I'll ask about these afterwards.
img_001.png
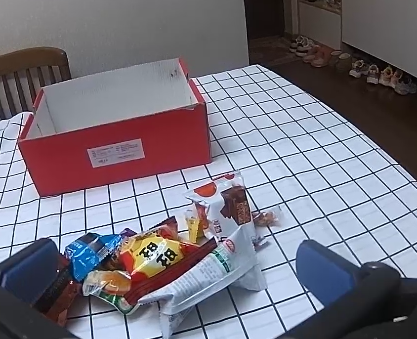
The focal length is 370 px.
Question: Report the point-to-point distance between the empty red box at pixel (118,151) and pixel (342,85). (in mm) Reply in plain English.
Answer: Pixel (342,85) lies at a distance from the empty red box at pixel (118,151) of about 2239mm.

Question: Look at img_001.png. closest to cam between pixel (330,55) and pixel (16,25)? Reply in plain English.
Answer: From the camera's viewpoint, the closer of pixel (330,55) and pixel (16,25) is pixel (16,25).

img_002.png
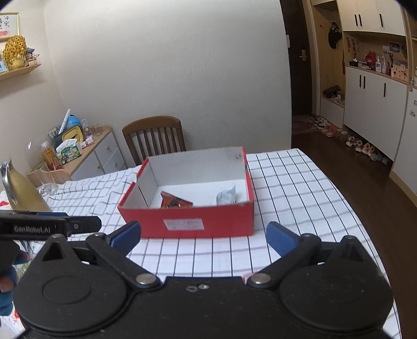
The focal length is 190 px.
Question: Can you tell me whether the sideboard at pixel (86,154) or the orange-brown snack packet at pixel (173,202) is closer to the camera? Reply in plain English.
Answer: From the camera's viewpoint, the closer of the sideboard at pixel (86,154) and the orange-brown snack packet at pixel (173,202) is the orange-brown snack packet.

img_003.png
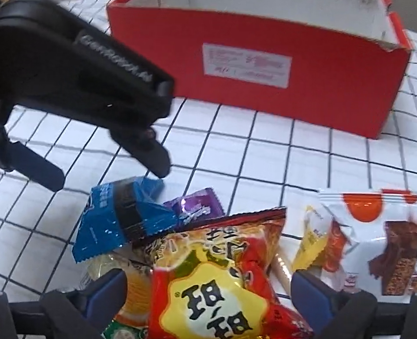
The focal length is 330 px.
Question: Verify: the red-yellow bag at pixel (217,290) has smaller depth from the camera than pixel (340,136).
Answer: yep

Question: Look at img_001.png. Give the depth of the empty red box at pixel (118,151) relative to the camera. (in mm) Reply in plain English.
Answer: The depth of the empty red box at pixel (118,151) is 512mm.

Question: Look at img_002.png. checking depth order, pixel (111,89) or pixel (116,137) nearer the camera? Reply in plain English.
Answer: Between pixel (111,89) and pixel (116,137), the lens is nearest to pixel (111,89).

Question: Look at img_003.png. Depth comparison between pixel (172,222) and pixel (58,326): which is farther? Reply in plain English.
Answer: Of the pair pixel (172,222) and pixel (58,326), the one farther out is pixel (172,222).

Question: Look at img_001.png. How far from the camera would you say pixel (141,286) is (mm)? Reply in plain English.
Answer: Pixel (141,286) lies at roughly 336mm from the camera.

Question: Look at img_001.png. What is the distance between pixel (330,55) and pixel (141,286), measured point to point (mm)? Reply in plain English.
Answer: The estimated distance from pixel (141,286) to pixel (330,55) is 2712mm.

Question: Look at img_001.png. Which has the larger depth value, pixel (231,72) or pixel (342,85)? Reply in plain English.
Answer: As for pixel (231,72) and pixel (342,85), the farther away is pixel (342,85).

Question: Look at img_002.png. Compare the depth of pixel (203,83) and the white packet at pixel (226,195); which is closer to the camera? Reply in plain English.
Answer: The nearer to the camera, of pixel (203,83) and the white packet at pixel (226,195), is the white packet at pixel (226,195).

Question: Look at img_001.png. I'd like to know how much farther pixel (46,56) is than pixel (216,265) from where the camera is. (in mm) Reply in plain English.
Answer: Pixel (46,56) is farther from the camera than pixel (216,265) by 846mm.

